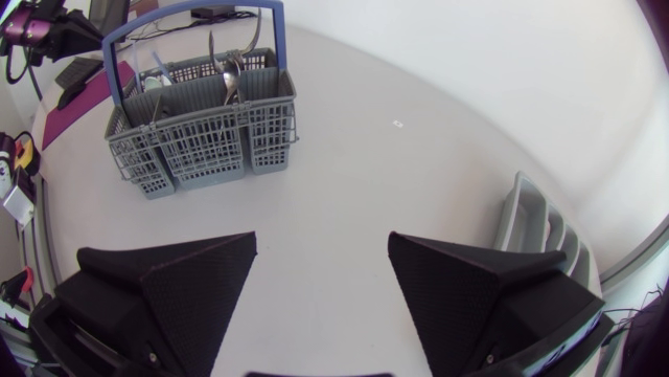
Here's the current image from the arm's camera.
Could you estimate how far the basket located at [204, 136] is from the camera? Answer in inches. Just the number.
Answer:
9.5
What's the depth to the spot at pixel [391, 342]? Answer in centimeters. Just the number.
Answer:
20.0
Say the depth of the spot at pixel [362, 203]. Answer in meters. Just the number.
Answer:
0.308
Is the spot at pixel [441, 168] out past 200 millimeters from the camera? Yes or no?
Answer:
yes
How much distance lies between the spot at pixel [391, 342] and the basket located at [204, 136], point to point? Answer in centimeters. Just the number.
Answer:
30.5
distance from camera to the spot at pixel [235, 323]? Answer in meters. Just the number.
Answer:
0.194
